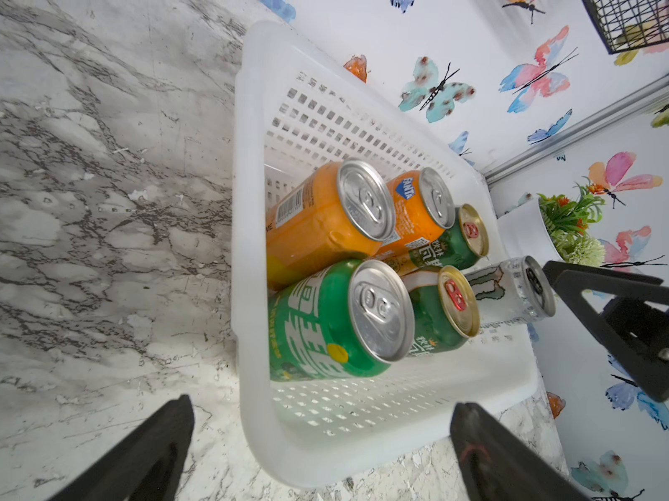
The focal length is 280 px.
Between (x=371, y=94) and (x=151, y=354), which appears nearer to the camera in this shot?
(x=151, y=354)

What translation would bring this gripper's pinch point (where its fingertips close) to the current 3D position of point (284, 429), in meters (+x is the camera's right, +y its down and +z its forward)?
(-0.017, 0.019, 0.023)

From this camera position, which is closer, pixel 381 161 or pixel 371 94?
pixel 371 94

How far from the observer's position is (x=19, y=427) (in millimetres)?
131

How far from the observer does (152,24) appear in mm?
252

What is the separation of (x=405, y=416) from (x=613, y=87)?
81.1 centimetres

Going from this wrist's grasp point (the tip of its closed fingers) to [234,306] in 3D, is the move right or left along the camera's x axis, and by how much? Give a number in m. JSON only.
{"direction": "left", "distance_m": 0.038}

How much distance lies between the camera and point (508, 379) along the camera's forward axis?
0.301 meters

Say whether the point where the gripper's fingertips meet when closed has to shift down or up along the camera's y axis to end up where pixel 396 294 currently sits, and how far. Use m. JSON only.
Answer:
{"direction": "up", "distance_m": 0.027}

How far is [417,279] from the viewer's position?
22.3cm

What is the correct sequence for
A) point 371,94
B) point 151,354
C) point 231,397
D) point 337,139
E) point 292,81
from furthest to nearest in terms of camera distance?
point 337,139 > point 371,94 > point 292,81 > point 231,397 > point 151,354

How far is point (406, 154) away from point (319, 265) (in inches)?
7.97

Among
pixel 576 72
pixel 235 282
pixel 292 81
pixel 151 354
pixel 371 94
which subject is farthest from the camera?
pixel 576 72

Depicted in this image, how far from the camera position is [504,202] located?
781 mm

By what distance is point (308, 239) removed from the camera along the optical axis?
0.581ft

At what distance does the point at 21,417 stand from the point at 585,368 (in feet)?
2.798

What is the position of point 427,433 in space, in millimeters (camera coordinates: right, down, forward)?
(56, 104, 172)

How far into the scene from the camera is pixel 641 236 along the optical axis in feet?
1.929

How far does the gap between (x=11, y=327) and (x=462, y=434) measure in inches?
8.51

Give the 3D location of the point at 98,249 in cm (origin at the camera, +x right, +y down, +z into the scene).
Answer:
(-15.3, -0.1, 17.4)

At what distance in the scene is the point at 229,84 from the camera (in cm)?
29.2

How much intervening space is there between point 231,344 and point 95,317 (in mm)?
86

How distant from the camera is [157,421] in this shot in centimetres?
7.8

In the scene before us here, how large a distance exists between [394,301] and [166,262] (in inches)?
6.36

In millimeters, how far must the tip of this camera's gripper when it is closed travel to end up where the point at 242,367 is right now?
39

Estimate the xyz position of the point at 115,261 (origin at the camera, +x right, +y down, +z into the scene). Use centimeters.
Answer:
(-14.4, 0.7, 17.8)

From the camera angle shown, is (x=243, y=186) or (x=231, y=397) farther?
(x=231, y=397)
